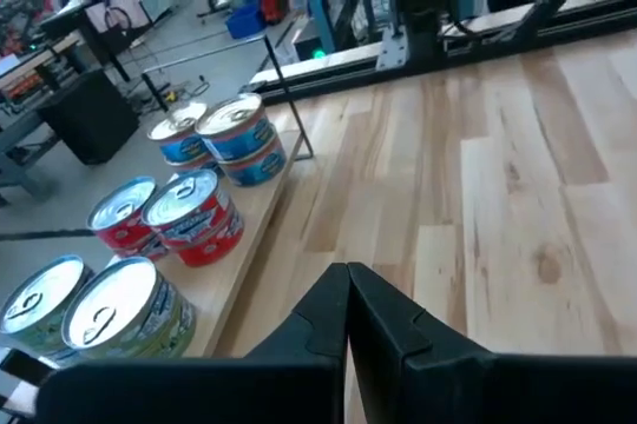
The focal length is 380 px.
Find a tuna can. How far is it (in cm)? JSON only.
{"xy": [115, 222], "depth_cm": 39.5}
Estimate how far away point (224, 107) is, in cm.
46.6
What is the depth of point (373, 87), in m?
0.657
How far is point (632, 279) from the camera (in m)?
0.287
